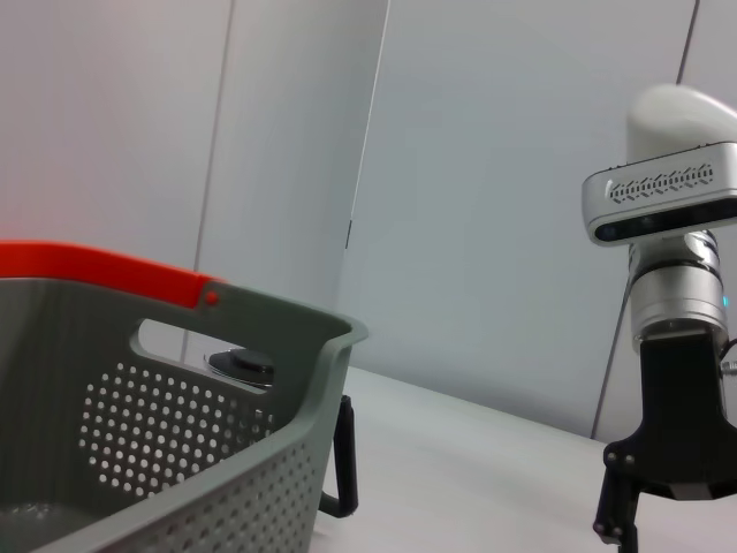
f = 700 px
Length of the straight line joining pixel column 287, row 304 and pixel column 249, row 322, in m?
about 0.031 meters
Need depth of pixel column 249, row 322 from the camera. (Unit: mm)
about 442 millimeters
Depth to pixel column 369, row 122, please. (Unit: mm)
about 999 millimeters
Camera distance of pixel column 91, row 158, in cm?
about 52.5 centimeters
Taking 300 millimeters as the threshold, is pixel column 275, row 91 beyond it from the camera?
yes
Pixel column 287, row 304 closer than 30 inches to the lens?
yes
